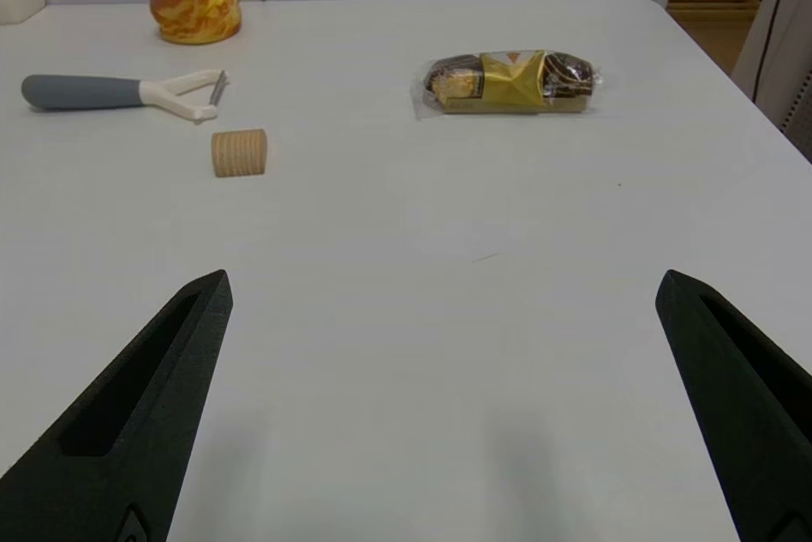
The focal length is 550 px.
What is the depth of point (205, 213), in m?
0.297
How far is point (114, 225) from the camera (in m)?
0.290
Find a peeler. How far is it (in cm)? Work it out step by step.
Pixel: (52, 91)
Edges: (27, 100), (220, 95)
Span in pixels = sqrt((220 - 27)^2 + (100 - 95)^2) = 193 px
Physical span: about 12.8 cm
Depth = focal length * physical span / span in pixels = 550 * 12.8 / 193 = 36.5 cm
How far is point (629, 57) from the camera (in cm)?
42.5
